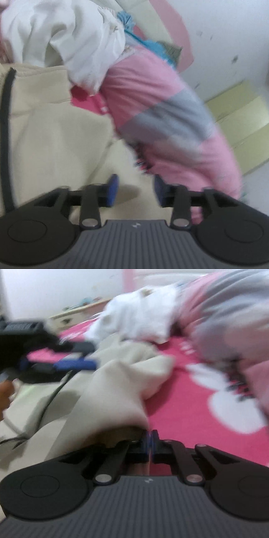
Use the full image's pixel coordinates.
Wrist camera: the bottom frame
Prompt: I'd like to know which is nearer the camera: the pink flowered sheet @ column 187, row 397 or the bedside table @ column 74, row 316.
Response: the pink flowered sheet

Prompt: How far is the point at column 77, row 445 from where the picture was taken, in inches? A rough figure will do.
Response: 3 in

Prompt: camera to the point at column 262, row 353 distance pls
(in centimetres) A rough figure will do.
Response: 15 cm

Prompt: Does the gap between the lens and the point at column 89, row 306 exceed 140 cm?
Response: no

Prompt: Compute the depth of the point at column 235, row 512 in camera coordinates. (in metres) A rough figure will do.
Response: 0.03 m

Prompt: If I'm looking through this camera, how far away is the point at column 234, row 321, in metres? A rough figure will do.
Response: 0.16 m

